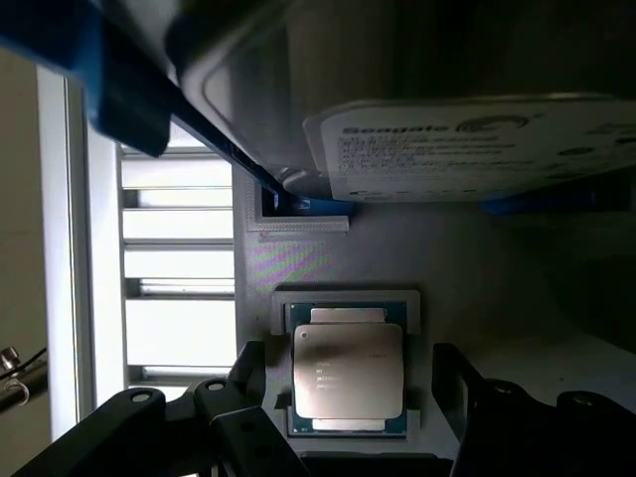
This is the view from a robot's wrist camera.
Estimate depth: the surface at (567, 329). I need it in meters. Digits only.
0.158
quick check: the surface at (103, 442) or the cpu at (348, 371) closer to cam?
surface at (103, 442)
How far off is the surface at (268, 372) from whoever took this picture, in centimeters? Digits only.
16.4
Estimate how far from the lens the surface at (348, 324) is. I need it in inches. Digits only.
5.9
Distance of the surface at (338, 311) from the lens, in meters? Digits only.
0.152
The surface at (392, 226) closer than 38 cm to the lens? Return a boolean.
true
